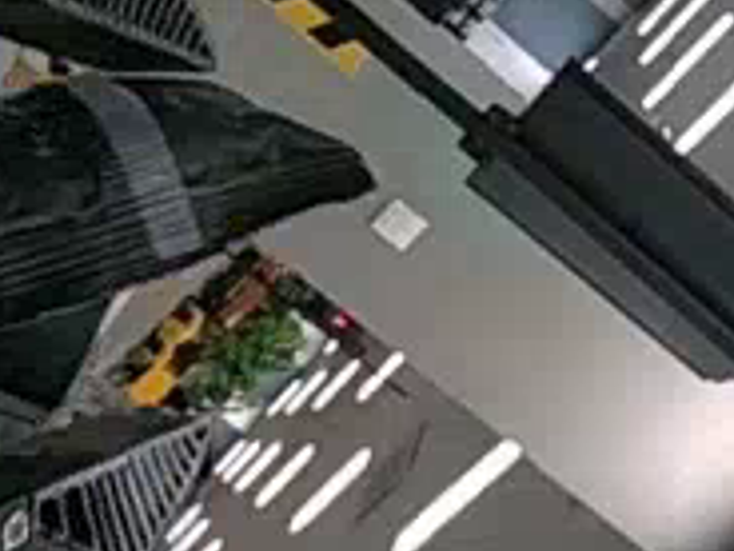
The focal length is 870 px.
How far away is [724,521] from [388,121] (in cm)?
161.2

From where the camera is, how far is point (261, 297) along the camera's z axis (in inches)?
357.87

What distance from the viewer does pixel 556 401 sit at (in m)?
2.59

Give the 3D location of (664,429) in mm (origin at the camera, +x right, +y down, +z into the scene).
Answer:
(905, 470, 2541)

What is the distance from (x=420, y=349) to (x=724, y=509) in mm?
1076

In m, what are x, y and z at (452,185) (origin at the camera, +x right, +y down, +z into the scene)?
(0.249, -0.255, 2.437)

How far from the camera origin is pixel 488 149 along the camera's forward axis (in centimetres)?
160.6

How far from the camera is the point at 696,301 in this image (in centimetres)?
164.5

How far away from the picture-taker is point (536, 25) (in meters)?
12.89

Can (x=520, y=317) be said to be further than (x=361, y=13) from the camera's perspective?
Yes

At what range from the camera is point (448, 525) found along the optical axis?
5.08m

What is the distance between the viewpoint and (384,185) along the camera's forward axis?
2481 millimetres

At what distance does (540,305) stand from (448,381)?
37.7cm

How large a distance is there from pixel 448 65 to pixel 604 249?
1.26 metres

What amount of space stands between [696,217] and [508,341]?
0.99 meters

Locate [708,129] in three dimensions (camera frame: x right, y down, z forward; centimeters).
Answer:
(249.7, -106.9, 600.6)

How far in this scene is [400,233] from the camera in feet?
8.27

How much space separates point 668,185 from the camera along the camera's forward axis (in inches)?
64.44

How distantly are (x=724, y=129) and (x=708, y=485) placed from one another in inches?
153.37
